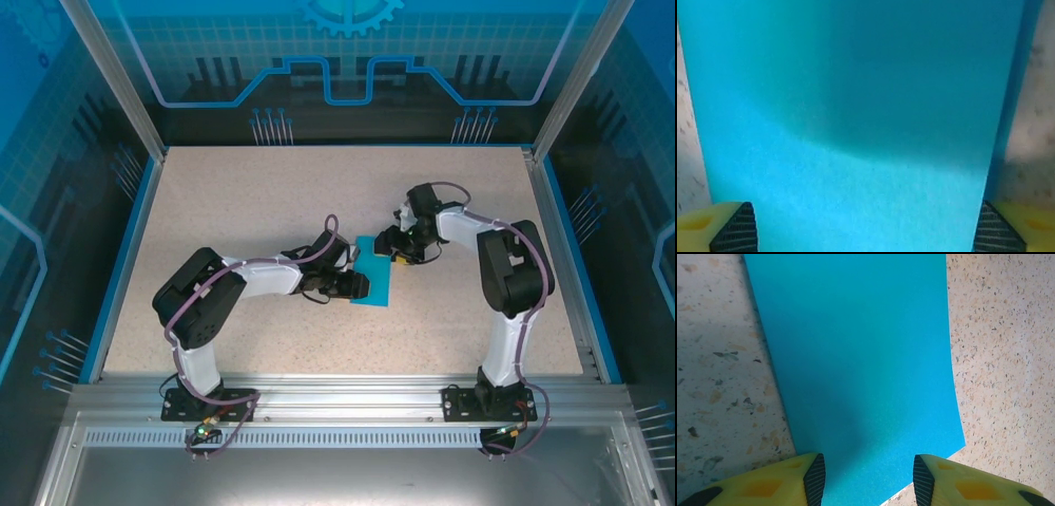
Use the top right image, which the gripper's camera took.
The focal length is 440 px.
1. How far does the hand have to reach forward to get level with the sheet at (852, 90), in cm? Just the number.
2.0
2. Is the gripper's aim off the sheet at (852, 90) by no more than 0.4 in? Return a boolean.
False
